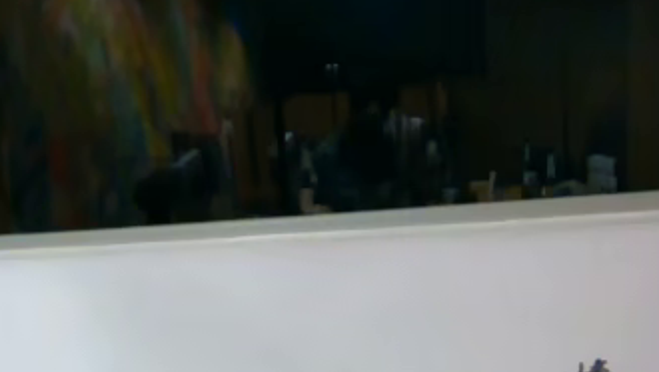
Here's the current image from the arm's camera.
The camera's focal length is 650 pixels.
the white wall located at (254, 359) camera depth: 82 centimeters
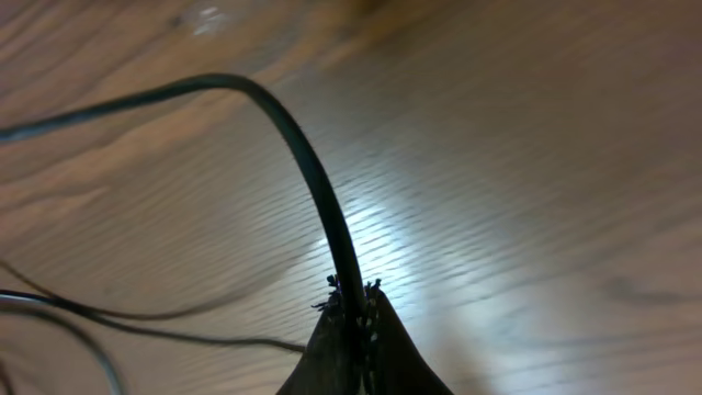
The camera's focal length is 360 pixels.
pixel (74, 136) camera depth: 19 centimeters
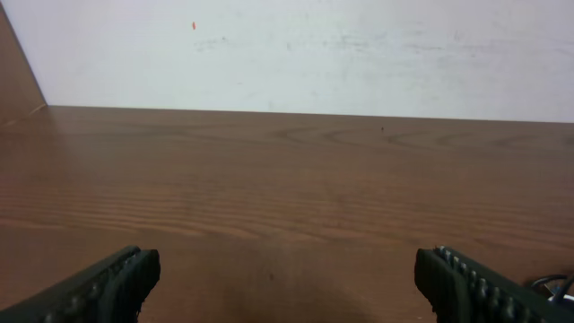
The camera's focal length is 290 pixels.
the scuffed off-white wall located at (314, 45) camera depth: 54 centimeters
